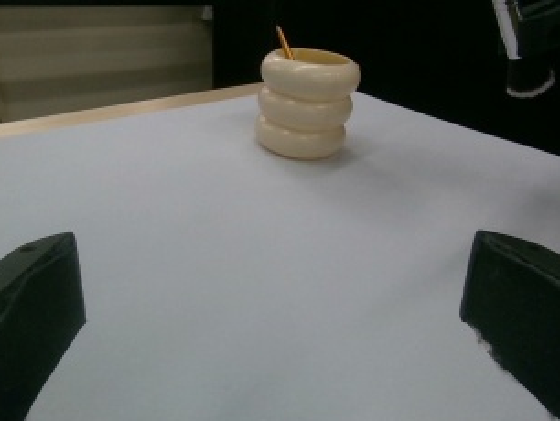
<question>How much is the width of the cream ringed holder?
[a] 4.4 cm
[b] 9.6 cm
[c] 6.5 cm
[d] 14.1 cm</question>
<answer>b</answer>
<question>Given the cream ringed holder and the white table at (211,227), return the one closer to the camera.
[a] the white table
[b] the cream ringed holder</question>
<answer>a</answer>
